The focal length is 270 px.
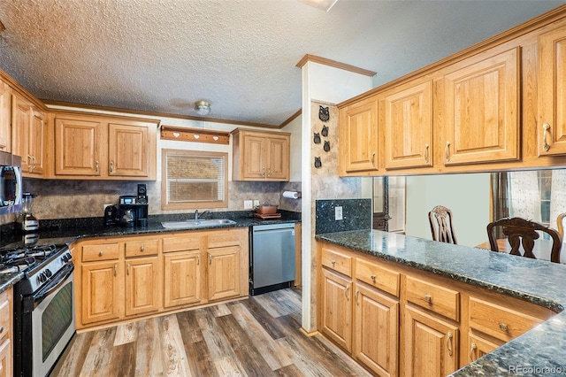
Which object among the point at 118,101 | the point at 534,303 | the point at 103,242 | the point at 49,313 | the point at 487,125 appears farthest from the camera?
the point at 118,101

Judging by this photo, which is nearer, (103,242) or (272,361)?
(272,361)

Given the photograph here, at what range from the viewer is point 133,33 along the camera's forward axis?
1.91 meters

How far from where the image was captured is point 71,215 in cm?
305

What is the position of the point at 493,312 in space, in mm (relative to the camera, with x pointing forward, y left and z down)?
(1233, -963, 567)

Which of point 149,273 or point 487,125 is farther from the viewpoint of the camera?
point 149,273

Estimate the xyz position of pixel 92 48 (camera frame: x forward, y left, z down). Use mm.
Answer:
(2061, 1454, -1069)

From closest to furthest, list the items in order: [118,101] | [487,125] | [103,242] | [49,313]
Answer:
[487,125] → [49,313] → [103,242] → [118,101]

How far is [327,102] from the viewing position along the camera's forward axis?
251 centimetres

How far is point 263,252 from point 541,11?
10.5 feet

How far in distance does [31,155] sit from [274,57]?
7.56 feet

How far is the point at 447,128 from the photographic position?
1691 millimetres

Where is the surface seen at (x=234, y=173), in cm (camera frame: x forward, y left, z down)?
(387, 69, -22)

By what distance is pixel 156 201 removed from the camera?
349 centimetres

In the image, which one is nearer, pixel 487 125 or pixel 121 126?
pixel 487 125

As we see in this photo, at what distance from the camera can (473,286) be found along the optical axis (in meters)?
1.31

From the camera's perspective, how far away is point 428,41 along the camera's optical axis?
2.11m

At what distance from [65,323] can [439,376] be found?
2696 millimetres

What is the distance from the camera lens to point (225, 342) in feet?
7.79

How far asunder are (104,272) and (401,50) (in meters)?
3.33

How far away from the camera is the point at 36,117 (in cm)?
249

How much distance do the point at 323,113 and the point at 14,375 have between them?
276cm

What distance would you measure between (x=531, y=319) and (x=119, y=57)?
306 cm
